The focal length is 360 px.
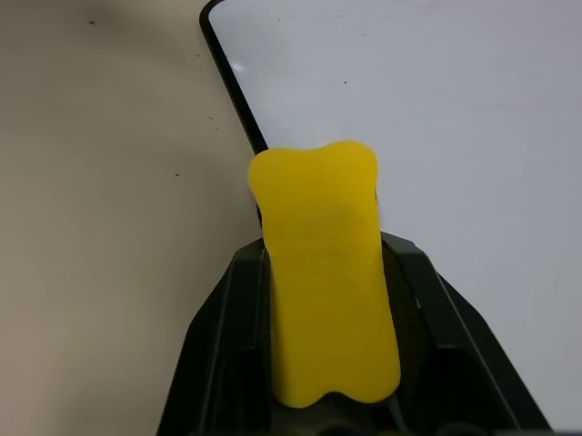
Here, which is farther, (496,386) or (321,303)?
(321,303)

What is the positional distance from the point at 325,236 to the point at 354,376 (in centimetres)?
3.1

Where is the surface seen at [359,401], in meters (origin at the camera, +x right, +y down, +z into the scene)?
(0.014, 0.036, 0.070)

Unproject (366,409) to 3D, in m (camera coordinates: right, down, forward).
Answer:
(0.016, 0.038, 0.071)

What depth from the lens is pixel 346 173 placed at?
9.0 cm

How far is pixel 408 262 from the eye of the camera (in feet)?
0.245

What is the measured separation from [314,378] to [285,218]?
0.119 feet

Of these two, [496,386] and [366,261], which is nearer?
[496,386]

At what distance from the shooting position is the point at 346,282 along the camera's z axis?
80mm

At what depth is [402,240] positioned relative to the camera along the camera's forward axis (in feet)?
0.288

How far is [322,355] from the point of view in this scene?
7.5 centimetres

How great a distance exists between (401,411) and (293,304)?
30 millimetres

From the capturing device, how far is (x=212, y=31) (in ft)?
0.478

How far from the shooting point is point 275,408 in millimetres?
71

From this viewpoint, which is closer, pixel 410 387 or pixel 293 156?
pixel 410 387

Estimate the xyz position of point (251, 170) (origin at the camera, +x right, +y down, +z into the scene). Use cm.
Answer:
(-0.9, -1.2, 9.3)

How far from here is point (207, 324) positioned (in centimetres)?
6.5

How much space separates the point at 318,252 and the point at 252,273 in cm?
1.8

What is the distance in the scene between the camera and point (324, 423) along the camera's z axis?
72 mm

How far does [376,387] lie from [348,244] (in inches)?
1.20
